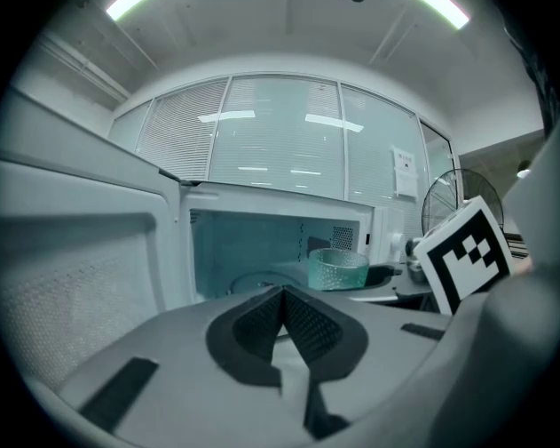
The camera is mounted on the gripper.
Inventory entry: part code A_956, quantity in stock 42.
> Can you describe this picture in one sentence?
A fisheye view from a gripper shows an open white microwave with a translucent green bowl near its opening, a fan and a black-and-white square marker to the right, and glass panels with blinds behind.
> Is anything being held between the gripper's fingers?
Nothing that can be seen
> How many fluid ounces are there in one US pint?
One US pint is 16 US fluid ounces.
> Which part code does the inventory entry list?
A_956
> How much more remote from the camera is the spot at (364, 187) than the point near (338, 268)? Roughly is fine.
0.83 m.
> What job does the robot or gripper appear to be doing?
It seems to be moving a bowl into or out of a microwave.
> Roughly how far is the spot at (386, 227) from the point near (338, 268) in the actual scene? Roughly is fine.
0.19 m.
